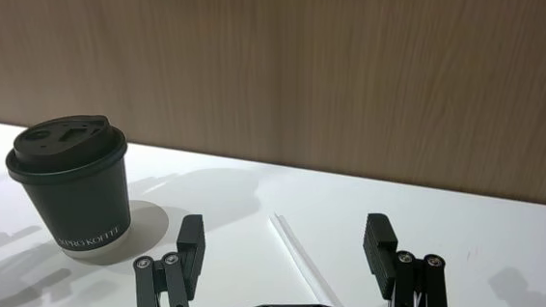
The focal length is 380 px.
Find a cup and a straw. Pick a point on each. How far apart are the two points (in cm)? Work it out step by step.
Cup: at (76, 191), depth ≈ 28.3 cm
Straw: at (302, 258), depth ≈ 32.6 cm
Gap across the image ≈ 18.3 cm
Depth gap = 32.6 - 28.3 = 4.3 cm
Distance = √(gap across the image² + depth gap²) = √(18.3² + 4.3²) = 18.8 cm
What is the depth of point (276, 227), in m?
0.36
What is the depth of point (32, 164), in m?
0.28
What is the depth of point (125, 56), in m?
0.45
